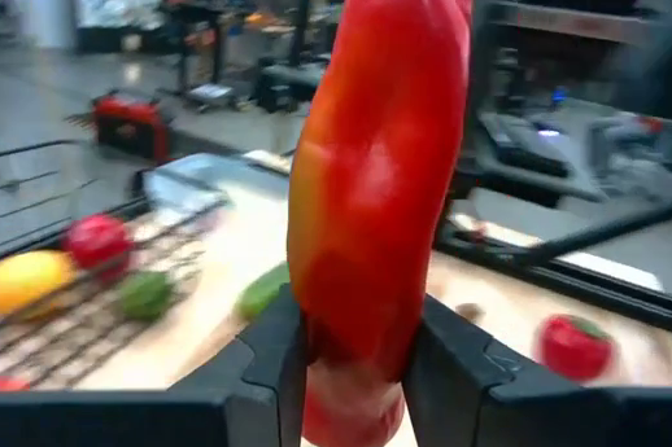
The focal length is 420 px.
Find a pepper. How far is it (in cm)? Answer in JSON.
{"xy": [378, 152], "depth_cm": 7.5}
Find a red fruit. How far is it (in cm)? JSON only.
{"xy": [576, 346], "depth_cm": 40.4}
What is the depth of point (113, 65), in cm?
509.6
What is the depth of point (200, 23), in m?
4.241
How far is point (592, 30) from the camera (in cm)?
18.9
